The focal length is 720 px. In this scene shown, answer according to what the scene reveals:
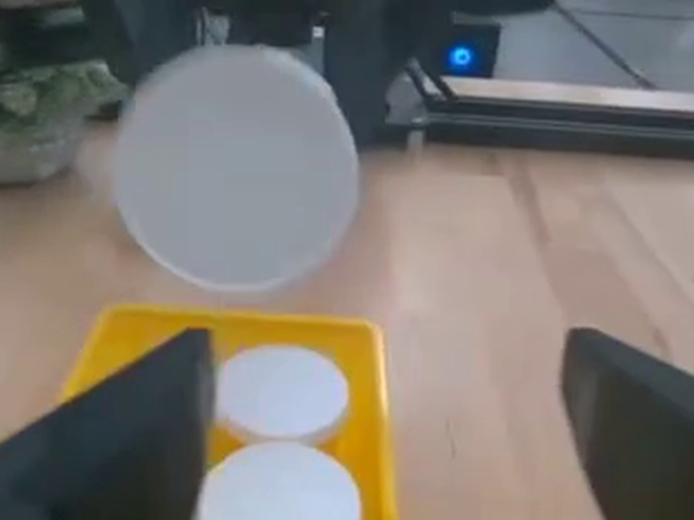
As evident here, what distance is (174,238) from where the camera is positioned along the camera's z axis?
0.12 meters

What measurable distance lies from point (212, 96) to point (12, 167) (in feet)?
1.29

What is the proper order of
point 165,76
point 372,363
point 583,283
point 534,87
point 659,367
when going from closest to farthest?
point 659,367 < point 165,76 < point 372,363 < point 583,283 < point 534,87

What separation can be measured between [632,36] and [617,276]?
406.7 cm

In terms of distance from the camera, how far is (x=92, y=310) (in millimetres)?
376

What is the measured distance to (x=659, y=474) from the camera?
83 mm

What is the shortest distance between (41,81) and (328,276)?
20.6 cm

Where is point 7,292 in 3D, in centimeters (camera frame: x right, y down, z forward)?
(-18.3, 1.7, 38.3)

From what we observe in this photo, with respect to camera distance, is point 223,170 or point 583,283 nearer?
point 223,170

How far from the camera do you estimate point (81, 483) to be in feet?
0.20

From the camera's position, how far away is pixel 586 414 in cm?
10.0

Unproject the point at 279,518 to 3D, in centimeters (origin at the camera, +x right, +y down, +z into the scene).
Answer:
(-1.8, 7.0, 19.5)

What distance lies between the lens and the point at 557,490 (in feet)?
0.98

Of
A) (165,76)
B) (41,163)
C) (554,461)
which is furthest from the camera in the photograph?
(41,163)

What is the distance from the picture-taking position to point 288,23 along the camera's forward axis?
0.23 m

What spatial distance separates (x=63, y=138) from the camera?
0.47 m

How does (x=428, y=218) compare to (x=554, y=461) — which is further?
(x=428, y=218)

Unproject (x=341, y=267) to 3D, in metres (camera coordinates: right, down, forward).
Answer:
(-0.004, 0.004, 0.431)

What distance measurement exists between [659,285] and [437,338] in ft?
0.51

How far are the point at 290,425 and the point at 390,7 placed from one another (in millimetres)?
127

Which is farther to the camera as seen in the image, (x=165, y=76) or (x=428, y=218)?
(x=428, y=218)

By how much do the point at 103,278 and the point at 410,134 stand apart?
0.29 m

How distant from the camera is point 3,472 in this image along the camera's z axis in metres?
0.06
